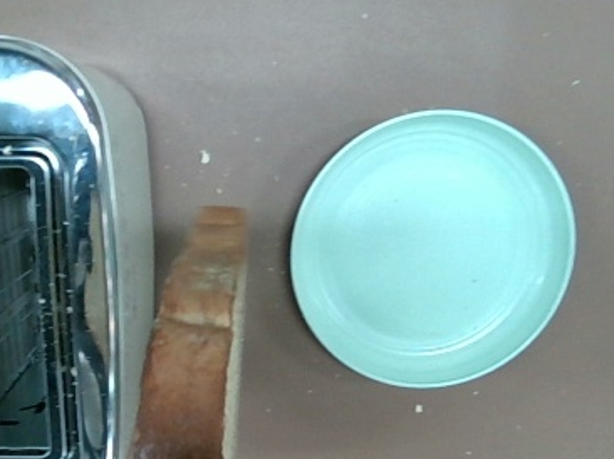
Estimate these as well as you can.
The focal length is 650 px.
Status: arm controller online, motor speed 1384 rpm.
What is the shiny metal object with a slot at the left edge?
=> It is a toaster.
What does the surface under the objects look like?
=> It is a plain brownish-grey surface with small crumbs or specks scattered on it.
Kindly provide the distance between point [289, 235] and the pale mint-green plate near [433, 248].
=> Around 4.1 inches.
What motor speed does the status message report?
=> The reported motor speed is 1384 rpm.
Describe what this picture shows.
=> Seen from above, a slice of bread seen edge-on is between a shiny toaster on the left and an empty pale mint-green plate on the right.
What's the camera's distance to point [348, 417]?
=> Roughly 20.0 inches from the viewpoint.
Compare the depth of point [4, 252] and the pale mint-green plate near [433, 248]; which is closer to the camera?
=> That would be point [4, 252].
